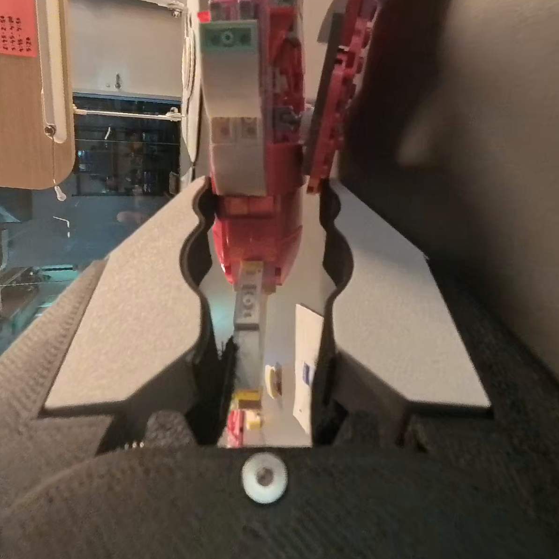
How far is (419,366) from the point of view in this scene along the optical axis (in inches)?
2.87

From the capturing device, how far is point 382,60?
0.112 meters

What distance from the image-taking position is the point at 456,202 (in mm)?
94

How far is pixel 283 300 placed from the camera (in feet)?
0.690

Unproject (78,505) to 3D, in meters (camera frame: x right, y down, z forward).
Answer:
(-0.025, 0.027, 0.052)

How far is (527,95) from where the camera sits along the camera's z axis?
0.073 meters

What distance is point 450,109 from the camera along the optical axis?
91mm

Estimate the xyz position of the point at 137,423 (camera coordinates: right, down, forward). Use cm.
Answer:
(-2.4, 2.3, 6.8)

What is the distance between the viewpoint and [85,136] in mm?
4313

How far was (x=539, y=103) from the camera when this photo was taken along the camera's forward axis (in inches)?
2.82

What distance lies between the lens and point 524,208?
7.8 cm
